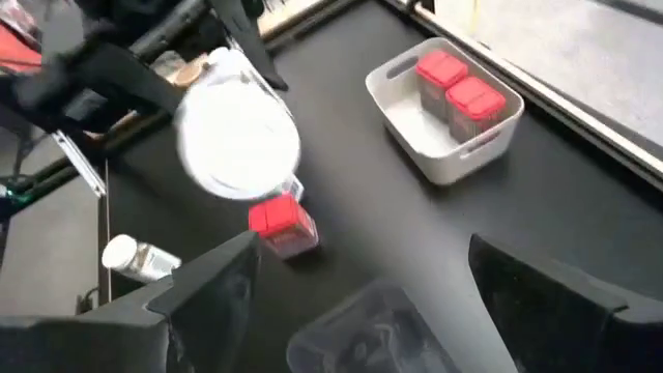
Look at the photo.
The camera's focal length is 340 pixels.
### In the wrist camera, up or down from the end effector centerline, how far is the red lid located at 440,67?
4.9 centimetres up

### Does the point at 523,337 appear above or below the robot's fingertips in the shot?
Below

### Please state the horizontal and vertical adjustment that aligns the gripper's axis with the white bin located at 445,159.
12.7 centimetres right, 5.5 centimetres down

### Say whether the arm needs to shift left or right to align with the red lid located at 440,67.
Right

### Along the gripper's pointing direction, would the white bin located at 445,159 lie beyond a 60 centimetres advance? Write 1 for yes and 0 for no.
0

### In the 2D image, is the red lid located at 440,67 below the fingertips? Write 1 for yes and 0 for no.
0

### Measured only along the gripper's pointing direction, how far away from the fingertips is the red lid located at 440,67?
Around 41.7 centimetres

